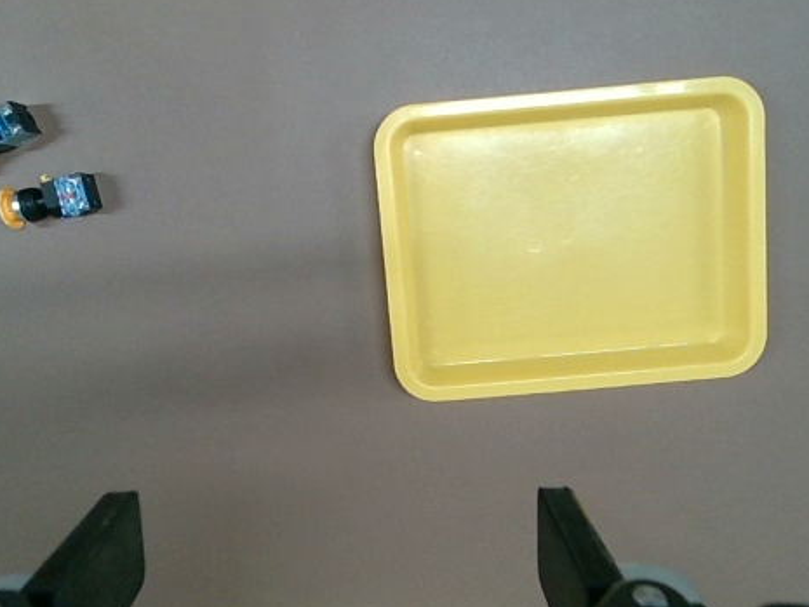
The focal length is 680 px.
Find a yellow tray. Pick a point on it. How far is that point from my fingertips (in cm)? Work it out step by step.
Where the fingertips would meet: at (340, 501), depth: about 16.4 cm
Yellow tray: at (573, 235), depth: about 61.4 cm
Forward = object depth - fingertip depth = 61.4 - 16.4 = 45.0 cm
Right of the fingertips: about 18.2 cm
Down from the fingertips: about -7.9 cm
Total distance = sqrt(forward^2 + right^2 + down^2) = sqrt(45.0^2 + 18.2^2 + (-7.9)^2) = 49.2 cm
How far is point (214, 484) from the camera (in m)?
0.657
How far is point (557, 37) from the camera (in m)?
0.588
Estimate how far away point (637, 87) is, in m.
0.576
